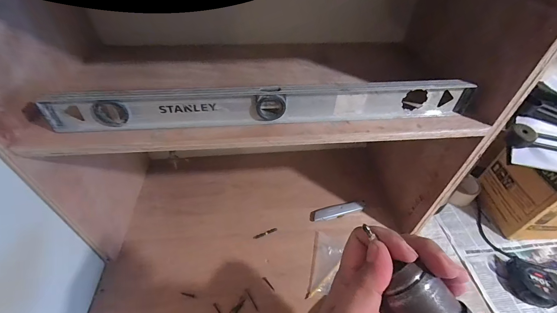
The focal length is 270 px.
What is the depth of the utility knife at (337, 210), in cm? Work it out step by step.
Edges: (309, 217), (364, 205)
Real size parallel to the image plane ≈ 14.7 cm
Size in the image = √((364 - 309)² + (217 - 205)²) = 56 px
Distance from the camera = focal length · real size / size in the image = 270 · 14.7 / 56 = 70.9 cm
